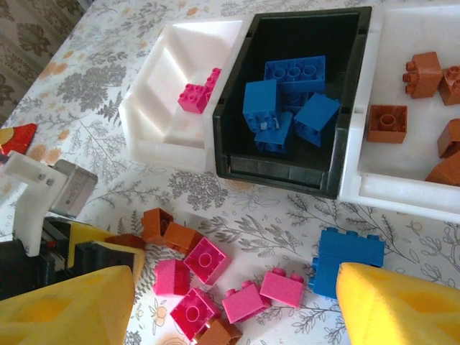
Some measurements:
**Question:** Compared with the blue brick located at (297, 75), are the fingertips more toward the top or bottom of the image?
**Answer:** Bottom.

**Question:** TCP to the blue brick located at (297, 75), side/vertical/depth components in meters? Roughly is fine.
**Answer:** 0.07 m right; 0.04 m up; 0.24 m forward.

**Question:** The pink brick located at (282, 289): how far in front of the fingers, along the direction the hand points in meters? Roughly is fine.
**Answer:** About 0.09 m.

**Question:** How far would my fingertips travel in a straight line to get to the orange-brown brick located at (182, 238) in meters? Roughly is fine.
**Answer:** About 0.19 m.

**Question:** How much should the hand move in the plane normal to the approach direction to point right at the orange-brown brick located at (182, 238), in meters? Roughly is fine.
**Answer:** 0.05 m left; 0.10 m down.

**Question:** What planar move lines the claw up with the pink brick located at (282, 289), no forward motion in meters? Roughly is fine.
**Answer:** 0.04 m right; 0.11 m down.

